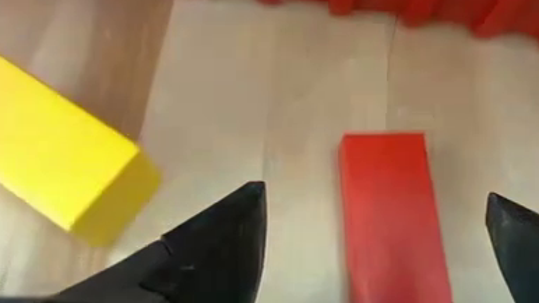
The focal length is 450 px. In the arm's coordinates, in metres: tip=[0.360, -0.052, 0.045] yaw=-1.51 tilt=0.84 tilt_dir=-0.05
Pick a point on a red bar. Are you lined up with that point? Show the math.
Red bar: at (391, 222)
Going straight down, the gripper lands at: (349, 241)
Error right in the picture ~ 0.014 m
Error up in the picture ~ 0.006 m
Picture right, in the arm's axes = (cos(yaw), sin(yaw)) = (cos(-1.51), sin(-1.51)) = (0.061, -0.998)
Picture up, in the arm's axes = (-sin(yaw), cos(yaw)) = (0.998, 0.061)
Move = error right * picture right + error up * picture up = 0.014 * (0.061, -0.998) + 0.006 * (0.998, 0.061) = (0.007, -0.014) m
New position = tip + move = (0.360, -0.052) + (0.007, -0.014) = (0.367, -0.066) m
Distance to move = sqrt(0.007**2 + (-0.014)**2) = 0.016 m
Lined up (within 0.02 m)? 0.016 < 0.02, so yes
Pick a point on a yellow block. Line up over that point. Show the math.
Yellow block: at (32, 147)
Going straight down, the gripper lands at: (349, 241)
Error right in the picture ~ -0.095 m
Error up in the picture ~ 0.021 m
Picture right, in the arm's axes = (cos(yaw), sin(yaw)) = (cos(-1.51), sin(-1.51)) = (0.061, -0.998)
Picture up, in the arm's axes = (-sin(yaw), cos(yaw)) = (0.998, 0.061)
Move = error right * picture right + error up * picture up = -0.095 * (0.061, -0.998) + 0.021 * (0.998, 0.061) = (0.015, 0.096) m
New position = tip + move = (0.360, -0.052) + (0.015, 0.096) = (0.375, 0.044) m
Distance to move = sqrt(0.015**2 + 0.096**2) = 0.097 m
Lined up to begin with (within 0.02 m)? 0.097 >= 0.02, so no
